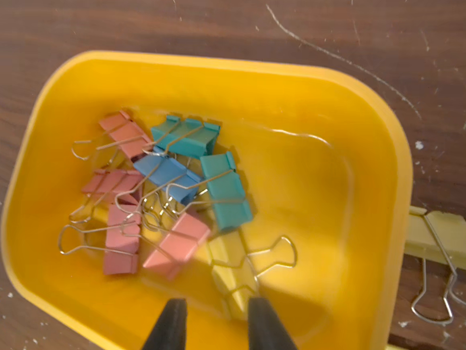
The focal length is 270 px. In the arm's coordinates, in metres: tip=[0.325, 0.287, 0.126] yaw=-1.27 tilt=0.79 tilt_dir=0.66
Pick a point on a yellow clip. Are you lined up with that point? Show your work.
Yellow clip: at (232, 273)
Where the gripper would land if lowered straight down: (253, 277)
Offset right in the image ≈ -0.014 m
Offset up in the image ≈ 0.002 m
Image right, in the arm's axes = (cos(yaw), sin(yaw)) = (cos(-1.27), sin(-1.27)) = (0.296, -0.955)
Image up, in the arm's axes = (-sin(yaw), cos(yaw)) = (0.955, 0.296)
Move = offset right × image right + offset up × image up = -0.014 × (0.296, -0.955) + 0.002 × (0.955, 0.296) = (-0.002, 0.014) m
Goal = tip + move = (0.325, 0.287) + (-0.002, 0.014) = (0.323, 0.301) m
Distance to move = √((-0.002)² + 0.014²) = 0.014 m
Lined up (within 0.02 m)? 0.014 < 0.02, so yes
